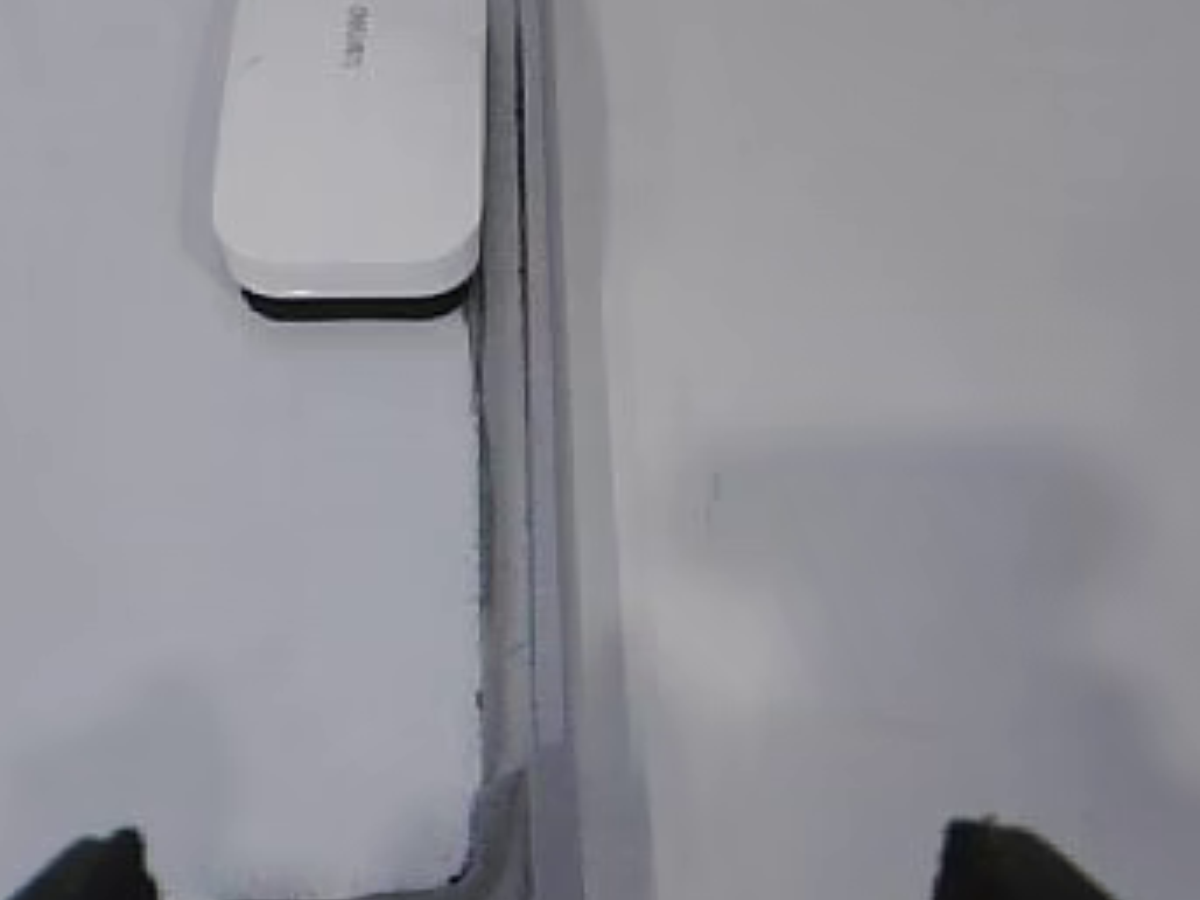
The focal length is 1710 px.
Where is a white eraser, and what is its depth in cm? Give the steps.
Location: (348, 187)
Edges: (222, 112), (481, 112)
Span in pixels = 481 - 222 = 259 px
Physical span ~ 6.0 cm
Distance from the camera = focal length * physical span / span in pixels = 1710 * 6.0 / 259 = 39.6 cm
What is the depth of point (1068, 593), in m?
0.363
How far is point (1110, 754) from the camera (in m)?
0.340
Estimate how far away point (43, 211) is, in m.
0.425
